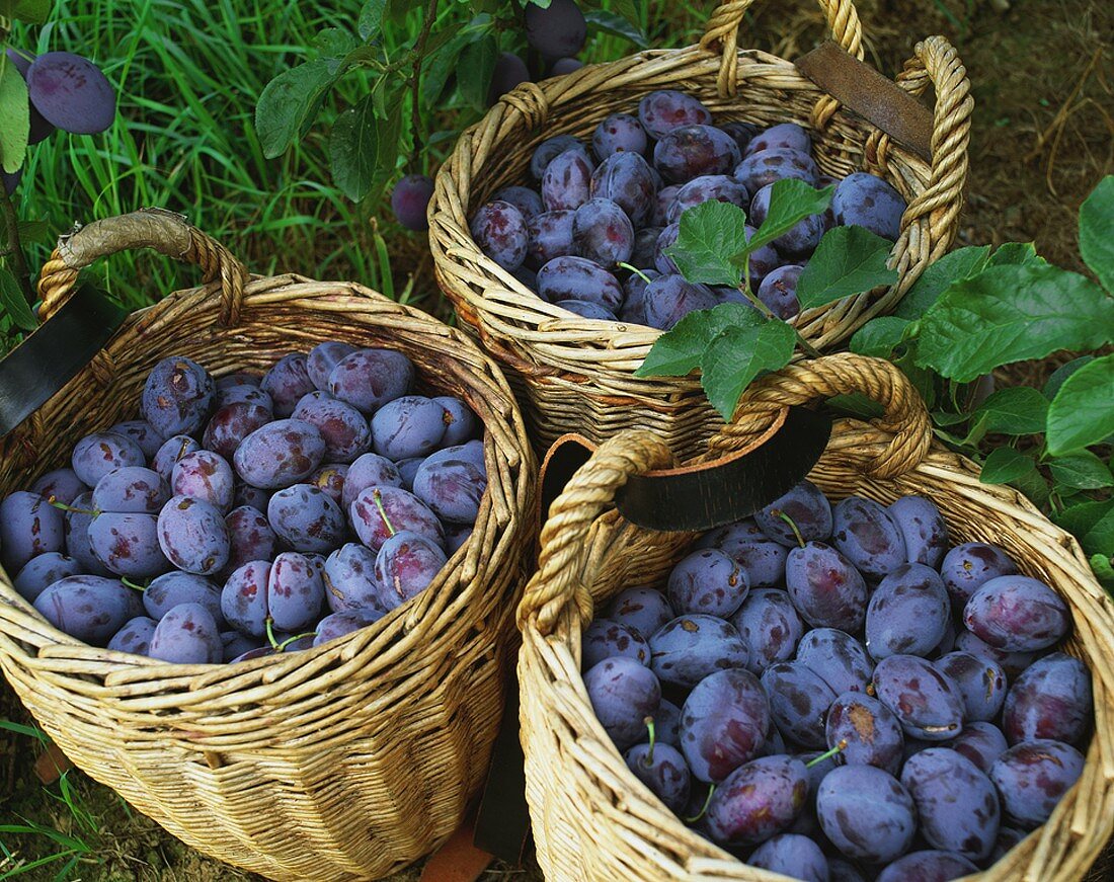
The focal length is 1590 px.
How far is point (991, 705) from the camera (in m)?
0.688
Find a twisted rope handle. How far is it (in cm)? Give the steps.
Location: (827, 386)
Edge pixels: (738, 401), (926, 412)
Size in pixels = sqrt((926 - 738)^2 + (412 - 401)^2) = 188 px
Real size: about 8.3 cm
Distance from the camera = focal length * real size / size in pixels = 1590 * 8.3 / 188 = 70.2 cm
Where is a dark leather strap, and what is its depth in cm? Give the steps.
Location: (870, 96)
Edge pixels: (808, 53), (932, 141)
Size in pixels = sqrt((932 - 808)^2 + (141 - 53)^2) = 152 px
Real size: about 8.2 cm
Distance from the camera = focal length * real size / size in pixels = 1590 * 8.2 / 152 = 85.8 cm
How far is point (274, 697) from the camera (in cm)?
66.7
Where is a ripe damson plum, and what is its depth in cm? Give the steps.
Location: (953, 802)
Edge pixels: (922, 750), (987, 857)
Size in pixels = sqrt((987 - 922)^2 + (857 - 750)^2) = 125 px
Real size: about 5.0 cm
Distance from the camera = focal length * real size / size in pixels = 1590 * 5.0 / 125 = 63.6 cm
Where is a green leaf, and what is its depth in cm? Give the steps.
Location: (694, 338)
Edge pixels: (635, 376), (748, 306)
Size in pixels = sqrt((748 - 635)^2 + (376 - 306)^2) = 133 px
Real size: about 6.0 cm
Distance from the camera = focal length * real size / size in pixels = 1590 * 6.0 / 133 = 71.7 cm
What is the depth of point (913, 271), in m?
0.768
